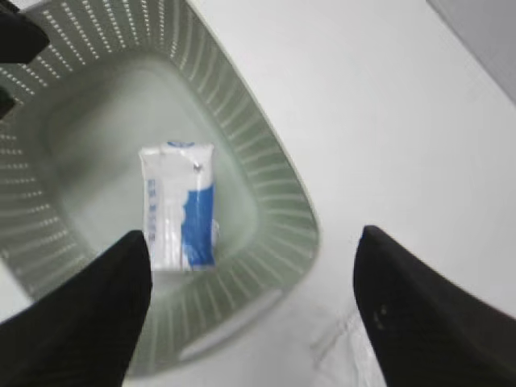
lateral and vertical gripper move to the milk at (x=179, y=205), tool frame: left 1.6 in, down 1.2 in
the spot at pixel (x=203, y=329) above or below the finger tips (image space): below
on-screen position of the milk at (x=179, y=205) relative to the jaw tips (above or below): above
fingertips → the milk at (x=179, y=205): 4.3 in
